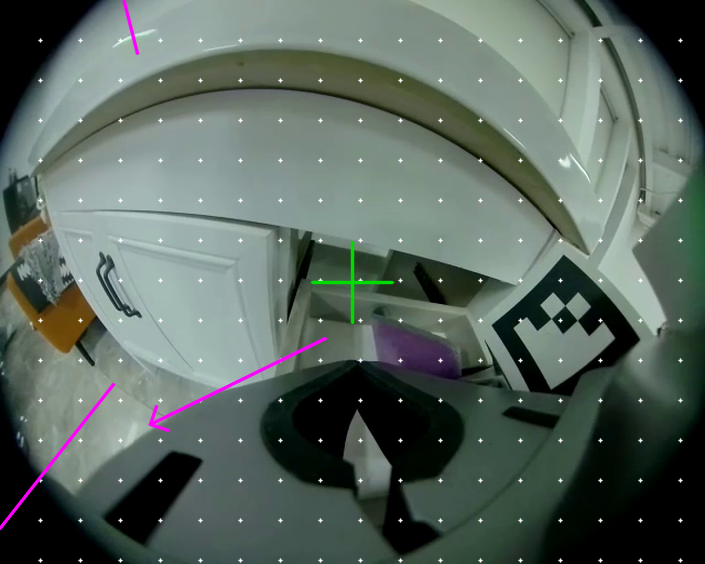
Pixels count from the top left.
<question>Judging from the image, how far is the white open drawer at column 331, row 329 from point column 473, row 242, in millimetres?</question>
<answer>182</answer>
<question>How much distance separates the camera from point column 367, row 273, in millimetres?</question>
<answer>663</answer>
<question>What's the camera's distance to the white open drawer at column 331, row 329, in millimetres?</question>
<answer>204</answer>
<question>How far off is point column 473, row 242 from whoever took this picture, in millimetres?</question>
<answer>127</answer>
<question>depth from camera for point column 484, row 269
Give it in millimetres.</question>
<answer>147</answer>
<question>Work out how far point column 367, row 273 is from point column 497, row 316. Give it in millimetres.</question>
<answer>499</answer>
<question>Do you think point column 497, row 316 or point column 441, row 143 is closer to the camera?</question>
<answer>point column 441, row 143</answer>
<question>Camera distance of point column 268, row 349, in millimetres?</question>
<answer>195</answer>
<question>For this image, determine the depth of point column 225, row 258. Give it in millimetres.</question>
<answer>117</answer>
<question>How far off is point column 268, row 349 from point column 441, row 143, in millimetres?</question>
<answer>268</answer>
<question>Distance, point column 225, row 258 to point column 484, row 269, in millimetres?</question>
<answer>243</answer>
